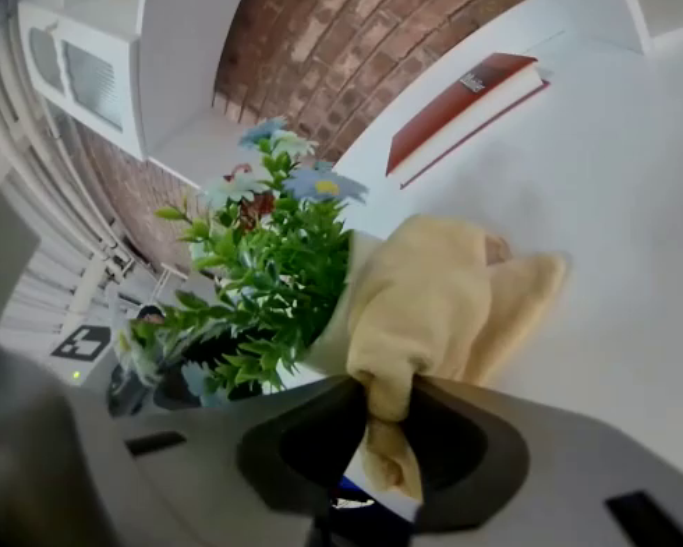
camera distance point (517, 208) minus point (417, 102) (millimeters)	-214
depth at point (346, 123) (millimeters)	524
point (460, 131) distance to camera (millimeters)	212
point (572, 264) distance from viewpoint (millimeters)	78
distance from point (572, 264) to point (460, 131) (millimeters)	225
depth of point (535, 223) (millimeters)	108
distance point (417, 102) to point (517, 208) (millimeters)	369
